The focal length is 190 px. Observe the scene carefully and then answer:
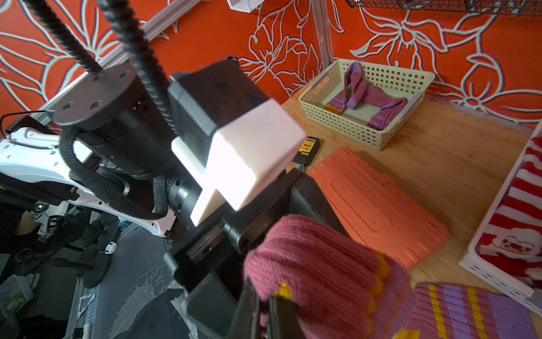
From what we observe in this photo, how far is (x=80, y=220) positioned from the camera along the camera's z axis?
0.951 meters

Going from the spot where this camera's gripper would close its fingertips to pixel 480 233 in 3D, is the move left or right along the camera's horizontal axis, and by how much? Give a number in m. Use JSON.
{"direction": "right", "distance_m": 0.323}

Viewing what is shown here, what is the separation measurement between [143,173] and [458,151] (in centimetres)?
61.1

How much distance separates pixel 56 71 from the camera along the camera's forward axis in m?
0.481

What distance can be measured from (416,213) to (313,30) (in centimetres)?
70.7

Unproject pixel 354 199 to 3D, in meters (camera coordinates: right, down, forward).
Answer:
(0.197, 0.069, 0.416)

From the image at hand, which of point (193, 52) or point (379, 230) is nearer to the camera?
point (379, 230)

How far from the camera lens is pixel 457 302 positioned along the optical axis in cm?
30.5

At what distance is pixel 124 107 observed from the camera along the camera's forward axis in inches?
5.17

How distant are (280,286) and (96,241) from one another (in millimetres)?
1065

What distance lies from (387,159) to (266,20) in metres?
0.566

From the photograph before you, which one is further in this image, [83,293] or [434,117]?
[83,293]

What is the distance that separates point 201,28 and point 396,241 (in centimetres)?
70.8

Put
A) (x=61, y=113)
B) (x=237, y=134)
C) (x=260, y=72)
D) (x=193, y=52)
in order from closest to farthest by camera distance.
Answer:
(x=237, y=134)
(x=61, y=113)
(x=193, y=52)
(x=260, y=72)

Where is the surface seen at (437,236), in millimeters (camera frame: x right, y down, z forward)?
(296, 113, 325)

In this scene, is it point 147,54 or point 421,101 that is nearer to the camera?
point 147,54

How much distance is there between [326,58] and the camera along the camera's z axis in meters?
0.822

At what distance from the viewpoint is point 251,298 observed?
0.071 metres

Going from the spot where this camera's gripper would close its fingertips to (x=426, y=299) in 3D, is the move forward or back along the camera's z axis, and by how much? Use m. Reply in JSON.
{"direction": "forward", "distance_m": 0.222}

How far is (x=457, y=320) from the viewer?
29.5 centimetres

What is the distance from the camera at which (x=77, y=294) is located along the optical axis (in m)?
0.688

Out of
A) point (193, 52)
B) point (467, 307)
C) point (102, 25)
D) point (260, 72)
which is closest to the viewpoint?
point (467, 307)

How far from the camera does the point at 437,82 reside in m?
0.523

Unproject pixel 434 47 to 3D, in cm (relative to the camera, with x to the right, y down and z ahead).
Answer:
(43.0, -27.9, 48.0)

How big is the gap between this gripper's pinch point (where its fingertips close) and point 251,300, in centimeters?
2.6

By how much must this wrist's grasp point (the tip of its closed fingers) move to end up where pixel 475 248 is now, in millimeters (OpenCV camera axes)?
(312, 64, 185)

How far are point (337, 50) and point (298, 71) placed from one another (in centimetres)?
16.9
